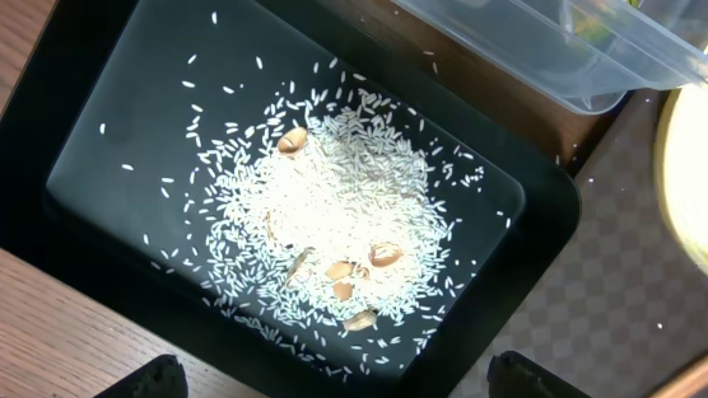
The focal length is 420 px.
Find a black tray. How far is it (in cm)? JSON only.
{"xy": [60, 224], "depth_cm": 24.3}
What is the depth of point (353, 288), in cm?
25.3
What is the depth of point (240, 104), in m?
0.232
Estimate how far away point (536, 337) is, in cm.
26.4
